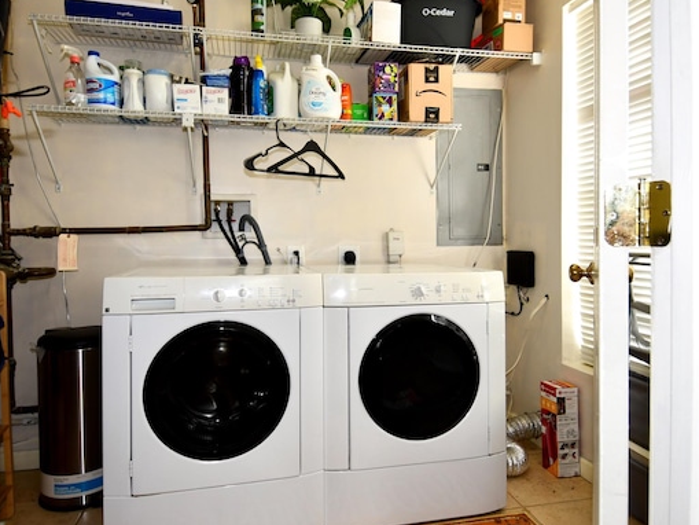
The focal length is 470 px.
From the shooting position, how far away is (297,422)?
1655 mm

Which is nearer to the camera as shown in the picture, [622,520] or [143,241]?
[622,520]

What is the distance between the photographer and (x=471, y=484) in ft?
6.01

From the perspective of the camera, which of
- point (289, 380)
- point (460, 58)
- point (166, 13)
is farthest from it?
point (460, 58)

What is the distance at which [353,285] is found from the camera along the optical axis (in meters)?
1.72

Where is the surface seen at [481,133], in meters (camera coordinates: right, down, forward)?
(0.75, -0.73, 2.74)

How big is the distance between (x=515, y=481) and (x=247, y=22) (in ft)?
8.38

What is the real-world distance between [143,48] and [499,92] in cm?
192

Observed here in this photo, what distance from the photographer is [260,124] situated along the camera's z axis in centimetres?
234

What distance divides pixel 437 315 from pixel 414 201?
40.3 inches

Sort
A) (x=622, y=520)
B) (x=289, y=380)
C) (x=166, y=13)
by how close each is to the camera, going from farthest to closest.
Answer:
(x=166, y=13)
(x=289, y=380)
(x=622, y=520)

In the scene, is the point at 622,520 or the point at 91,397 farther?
the point at 91,397

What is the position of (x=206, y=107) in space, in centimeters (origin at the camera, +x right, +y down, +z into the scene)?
(-63, -68, 207)

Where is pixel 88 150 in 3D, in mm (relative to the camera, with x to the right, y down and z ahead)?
(-1270, -544, 2245)

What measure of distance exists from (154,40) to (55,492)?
2038 mm

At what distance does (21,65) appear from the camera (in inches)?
85.9

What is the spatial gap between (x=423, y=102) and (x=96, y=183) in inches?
64.4

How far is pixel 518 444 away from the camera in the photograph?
2.31 meters

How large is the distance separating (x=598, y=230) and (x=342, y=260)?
1815 millimetres

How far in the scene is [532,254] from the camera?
2.54m

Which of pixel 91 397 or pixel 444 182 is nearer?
pixel 91 397

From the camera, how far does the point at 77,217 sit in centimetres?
224

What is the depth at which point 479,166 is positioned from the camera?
275 centimetres
